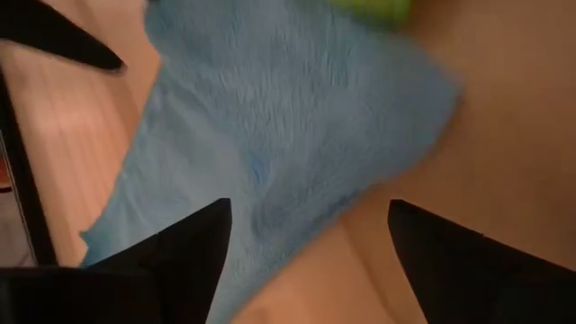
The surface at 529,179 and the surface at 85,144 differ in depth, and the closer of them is the surface at 529,179.
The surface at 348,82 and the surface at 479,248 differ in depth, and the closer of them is the surface at 479,248.
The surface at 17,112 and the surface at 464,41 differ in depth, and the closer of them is the surface at 464,41.
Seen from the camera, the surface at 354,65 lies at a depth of 13.3 cm.
